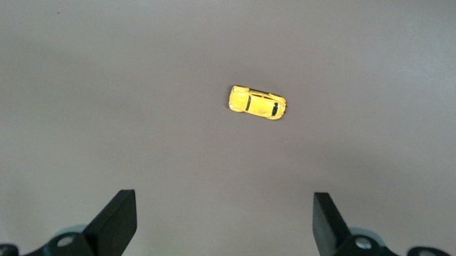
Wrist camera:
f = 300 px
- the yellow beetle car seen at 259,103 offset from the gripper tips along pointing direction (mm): 390
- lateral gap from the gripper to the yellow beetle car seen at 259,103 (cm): right by 4
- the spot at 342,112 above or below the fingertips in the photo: above
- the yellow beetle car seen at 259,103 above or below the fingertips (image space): above
